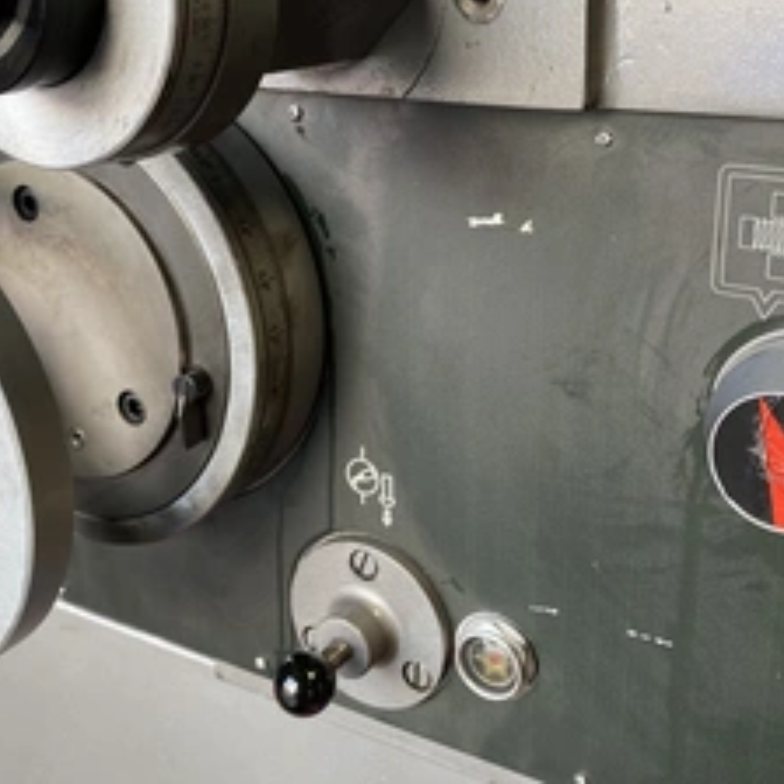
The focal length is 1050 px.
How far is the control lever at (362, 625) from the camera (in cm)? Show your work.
Edges: (364, 537), (365, 706)
True span ~ 7.0 cm
Apparent span = sqrt((365 - 364)**2 + (706 - 537)**2) = 169 px
Depth = focal length * true span / apparent span = 1050 * 7.0 / 169 = 43.5 cm
